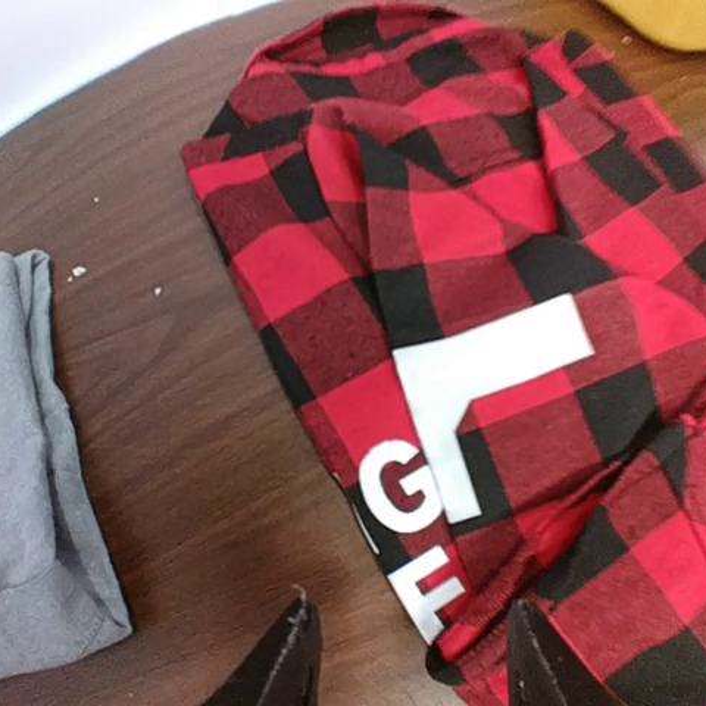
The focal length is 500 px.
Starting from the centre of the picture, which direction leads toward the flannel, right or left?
right
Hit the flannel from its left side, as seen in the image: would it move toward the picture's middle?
no
